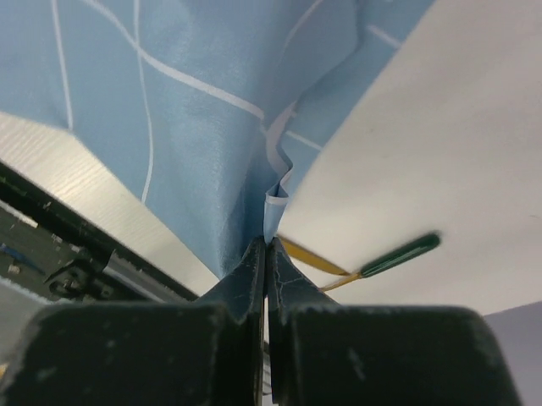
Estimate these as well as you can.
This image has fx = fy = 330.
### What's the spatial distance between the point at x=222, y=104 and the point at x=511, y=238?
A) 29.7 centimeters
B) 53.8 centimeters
A

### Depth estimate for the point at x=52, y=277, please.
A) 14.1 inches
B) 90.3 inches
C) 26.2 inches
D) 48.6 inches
A

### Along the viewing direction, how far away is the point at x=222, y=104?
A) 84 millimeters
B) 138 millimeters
B

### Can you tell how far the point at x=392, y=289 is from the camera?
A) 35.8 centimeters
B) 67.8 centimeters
A

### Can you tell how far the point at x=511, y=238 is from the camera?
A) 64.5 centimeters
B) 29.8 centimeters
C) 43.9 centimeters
B

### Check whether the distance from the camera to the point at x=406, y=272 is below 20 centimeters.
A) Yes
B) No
B

